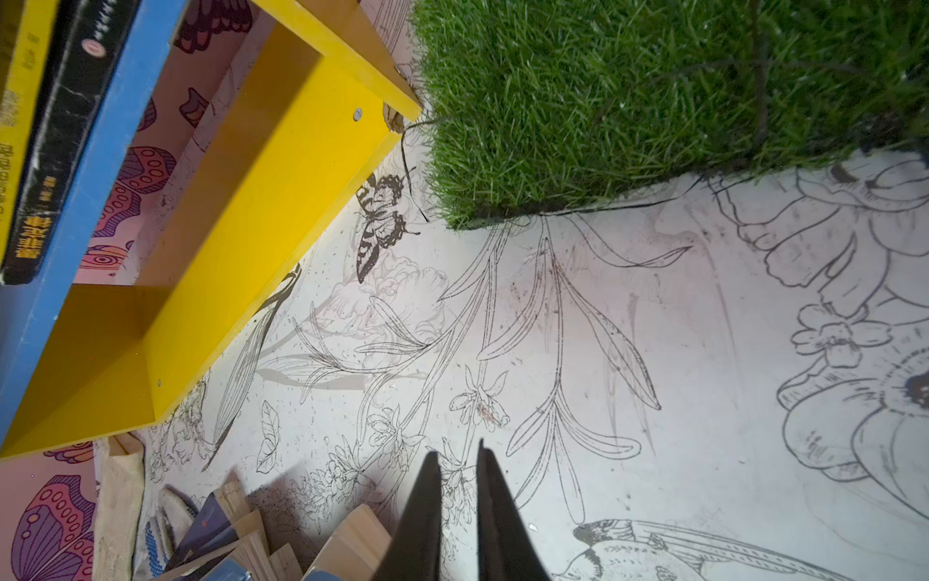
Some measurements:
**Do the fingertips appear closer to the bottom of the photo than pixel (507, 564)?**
No.

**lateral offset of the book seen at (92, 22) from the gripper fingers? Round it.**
Maybe 14 cm left.

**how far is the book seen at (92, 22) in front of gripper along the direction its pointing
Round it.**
Looks like 9 cm.

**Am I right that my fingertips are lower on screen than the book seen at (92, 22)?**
Yes.

